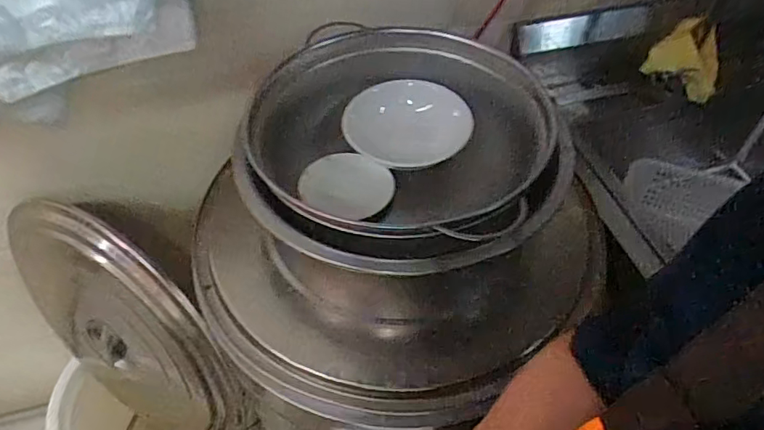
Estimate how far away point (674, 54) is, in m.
0.838
